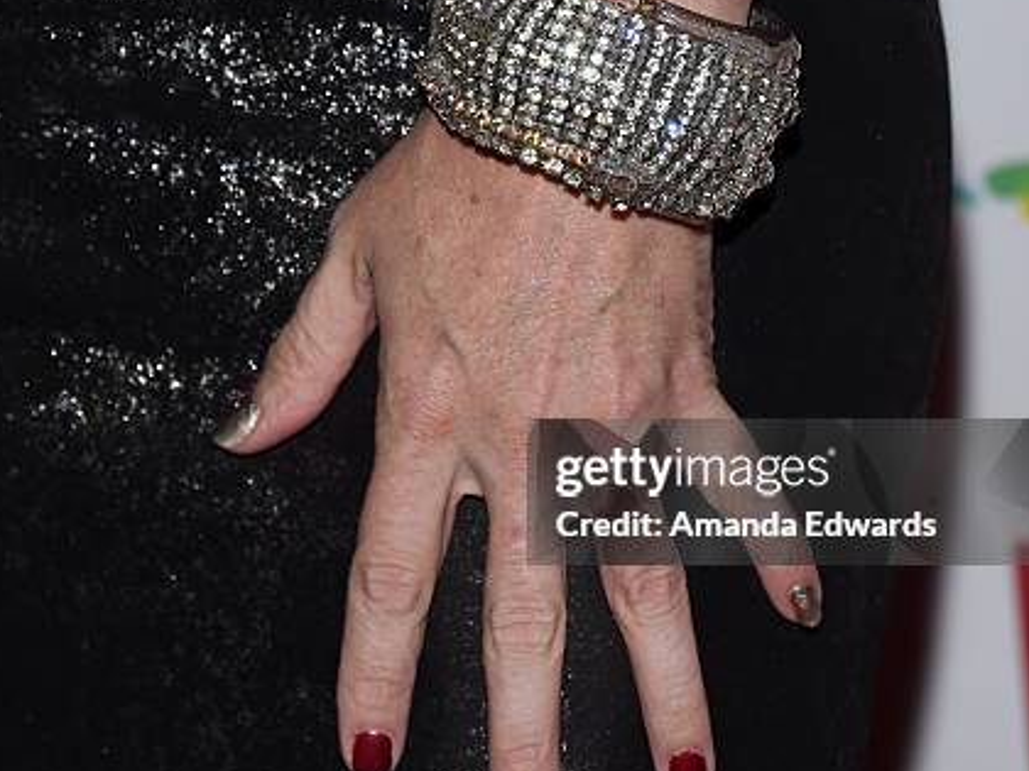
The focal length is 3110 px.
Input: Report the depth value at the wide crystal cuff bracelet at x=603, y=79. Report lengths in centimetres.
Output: I'd estimate 62.5 cm.
